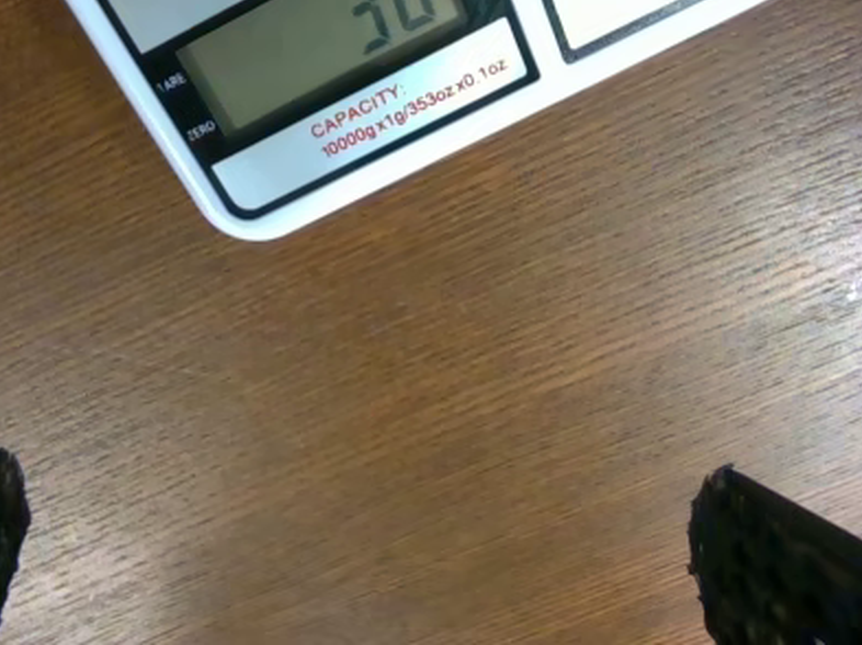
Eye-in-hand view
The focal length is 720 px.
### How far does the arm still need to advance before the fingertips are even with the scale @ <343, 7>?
approx. 2.7 in

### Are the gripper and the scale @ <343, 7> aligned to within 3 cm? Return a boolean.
false

